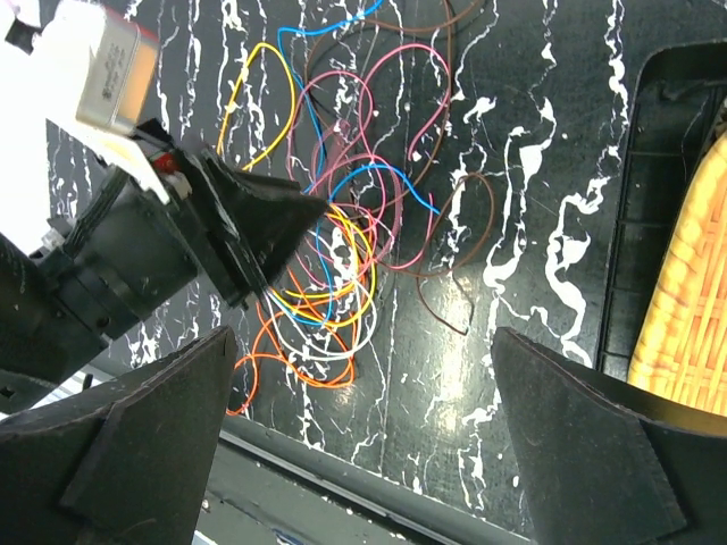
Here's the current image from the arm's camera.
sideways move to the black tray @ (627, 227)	right 15.0 centimetres
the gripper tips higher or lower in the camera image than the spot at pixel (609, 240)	lower
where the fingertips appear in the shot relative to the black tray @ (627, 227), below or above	below
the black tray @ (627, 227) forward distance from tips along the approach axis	10.1 centimetres
